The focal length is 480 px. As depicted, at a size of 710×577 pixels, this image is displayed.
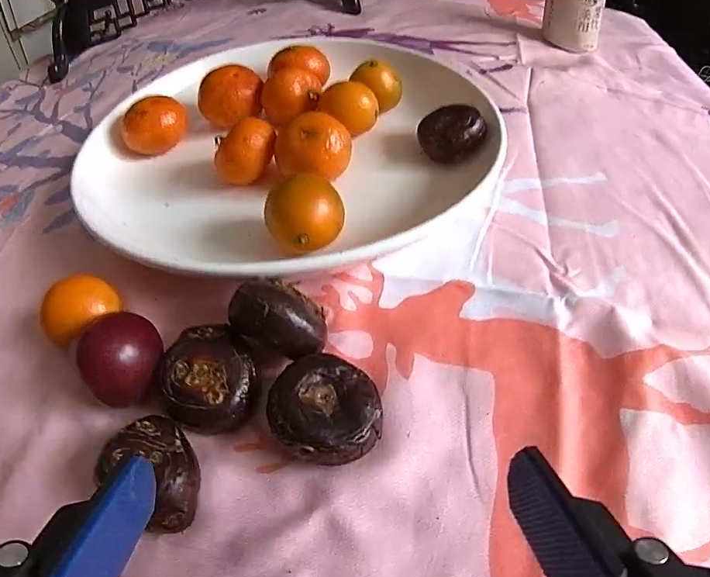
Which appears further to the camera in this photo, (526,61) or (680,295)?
(526,61)

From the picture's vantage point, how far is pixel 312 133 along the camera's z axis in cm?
23.4

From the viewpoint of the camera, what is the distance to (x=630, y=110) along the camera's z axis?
33.0 centimetres

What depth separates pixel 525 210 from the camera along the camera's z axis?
251 mm

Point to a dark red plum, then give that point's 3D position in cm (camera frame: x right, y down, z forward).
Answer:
(120, 358), at (-8.8, 2.5, 16.2)

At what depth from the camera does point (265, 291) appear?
0.177m

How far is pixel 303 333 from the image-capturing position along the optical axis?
0.570 feet

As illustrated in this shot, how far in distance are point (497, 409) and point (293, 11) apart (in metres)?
0.531

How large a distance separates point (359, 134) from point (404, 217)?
7.9 cm

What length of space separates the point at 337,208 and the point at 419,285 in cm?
5.2

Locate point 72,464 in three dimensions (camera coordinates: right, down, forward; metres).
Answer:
(-0.116, 0.071, 0.162)

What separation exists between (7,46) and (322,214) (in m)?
1.564

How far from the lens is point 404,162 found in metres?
0.274

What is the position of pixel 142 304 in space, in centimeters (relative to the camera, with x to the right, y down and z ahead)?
(-10.3, 0.7, 21.6)

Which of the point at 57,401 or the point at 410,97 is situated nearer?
the point at 57,401

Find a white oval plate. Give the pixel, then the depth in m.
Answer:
(139,222), 0.244 m

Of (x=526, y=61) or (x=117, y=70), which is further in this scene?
(x=117, y=70)

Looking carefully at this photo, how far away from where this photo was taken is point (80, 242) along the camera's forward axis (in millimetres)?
250

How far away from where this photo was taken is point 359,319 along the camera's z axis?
0.207 meters
